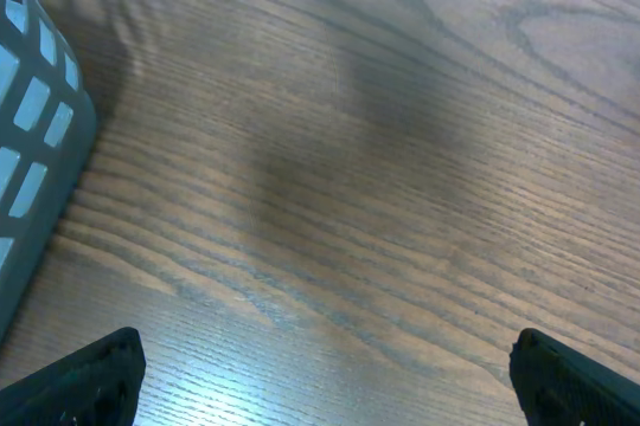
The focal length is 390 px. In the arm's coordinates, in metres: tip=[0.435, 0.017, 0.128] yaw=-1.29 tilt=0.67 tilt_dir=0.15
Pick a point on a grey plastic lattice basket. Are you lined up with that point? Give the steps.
Grey plastic lattice basket: at (19, 111)
Where the gripper would land if it went straight down: (299, 315)
Gap right in the image ≈ -0.120 m
Gap up in the image ≈ 0.085 m
Image right, in the arm's axes = (cos(yaw), sin(yaw)) = (cos(-1.29), sin(-1.29)) = (0.277, -0.961)
Image up, in the arm's axes = (-sin(yaw), cos(yaw)) = (0.961, 0.277)
Move = gap right × image right + gap up × image up = -0.120 × (0.277, -0.961) + 0.085 × (0.961, 0.277) = (0.048, 0.139) m
New position = tip + move = (0.435, 0.017) + (0.048, 0.139) = (0.483, 0.156) m
Distance to move = √(0.048² + 0.139²) = 0.147 m
Lined up (within 0.02 m)? 0.147 ≥ 0.02, so no
